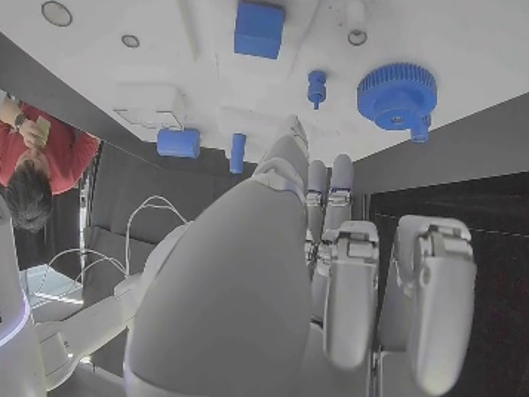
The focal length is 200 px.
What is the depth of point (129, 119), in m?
0.183
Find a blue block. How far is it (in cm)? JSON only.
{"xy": [258, 25], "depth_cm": 7.6}
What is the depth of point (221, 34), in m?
0.095
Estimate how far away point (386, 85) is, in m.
0.109
